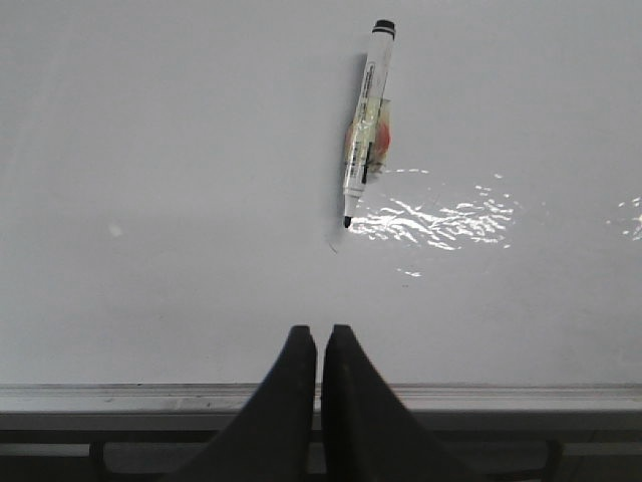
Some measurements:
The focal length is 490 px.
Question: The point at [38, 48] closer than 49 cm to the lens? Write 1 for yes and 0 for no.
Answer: 1

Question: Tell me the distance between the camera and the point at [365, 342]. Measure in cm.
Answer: 33.8 cm from the camera.

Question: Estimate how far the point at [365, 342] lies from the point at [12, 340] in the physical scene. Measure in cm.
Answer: That's roughly 23.6 cm.

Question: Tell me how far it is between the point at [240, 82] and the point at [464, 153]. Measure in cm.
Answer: Looks like 16.3 cm.

